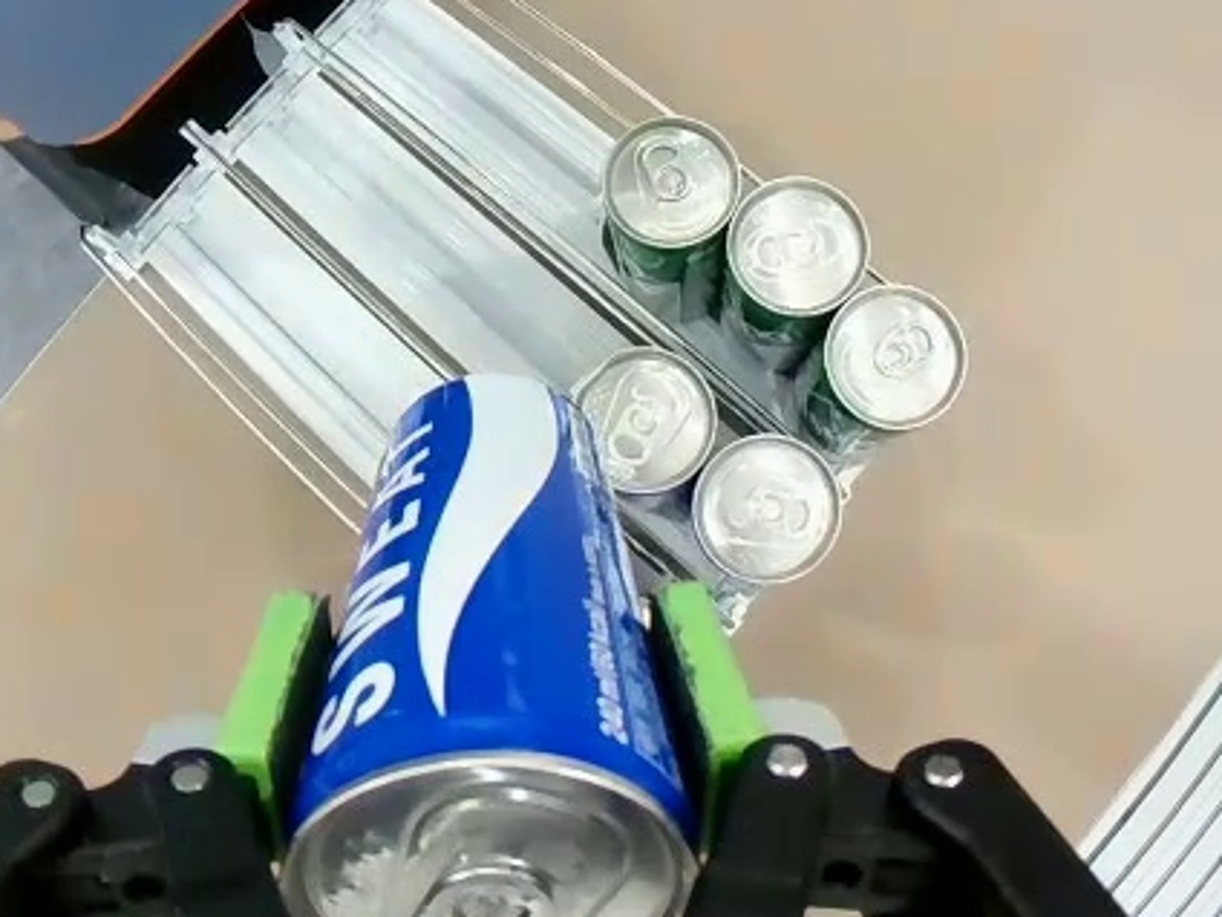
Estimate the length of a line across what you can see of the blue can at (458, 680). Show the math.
Real span ~ 4.2 cm
Opposite edges: (323, 683), (655, 678)
Apparent span = sqrt((655 - 323)**2 + (683 - 678)**2) = 332 px
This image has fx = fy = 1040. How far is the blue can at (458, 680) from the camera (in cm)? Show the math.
Distance = focal length * real span / apparent span = 1040 * 4.2 / 332 = 13.2 cm
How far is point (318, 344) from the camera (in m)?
0.535
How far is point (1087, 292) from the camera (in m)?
0.475
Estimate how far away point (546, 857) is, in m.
0.102
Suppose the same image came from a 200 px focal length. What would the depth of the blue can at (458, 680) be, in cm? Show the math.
Distance = focal length * real span / apparent span = 200 * 4.2 / 332 = 2.5 cm
